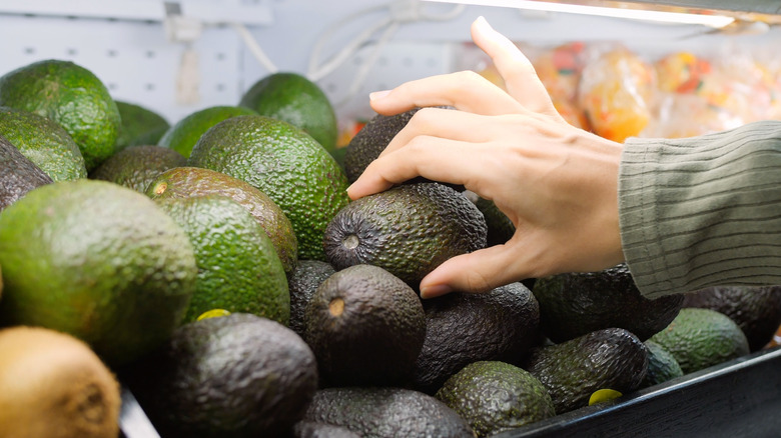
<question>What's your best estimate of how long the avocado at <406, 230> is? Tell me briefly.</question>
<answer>Maybe 9.1 cm.</answer>
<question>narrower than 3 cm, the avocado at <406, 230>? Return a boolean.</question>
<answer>false</answer>
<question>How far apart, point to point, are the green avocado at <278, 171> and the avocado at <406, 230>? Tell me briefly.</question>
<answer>Approximately 9.1 cm.</answer>
